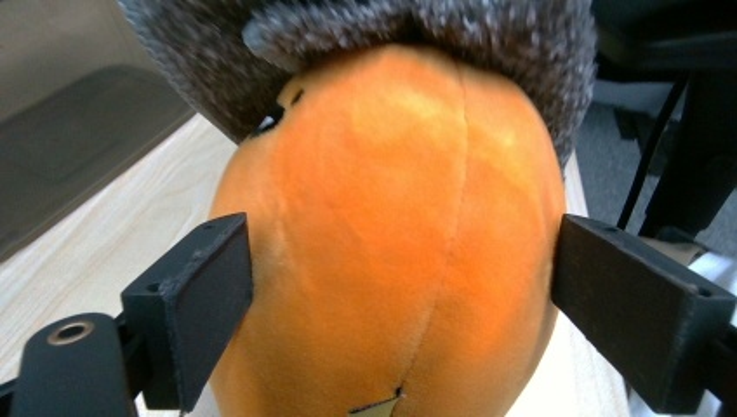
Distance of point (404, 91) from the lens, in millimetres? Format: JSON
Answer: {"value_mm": 78}
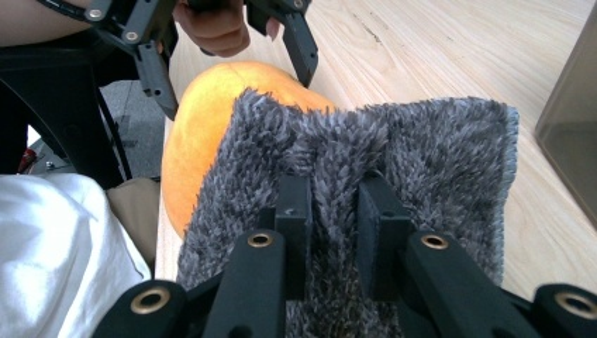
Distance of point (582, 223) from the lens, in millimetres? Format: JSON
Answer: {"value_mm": 203}
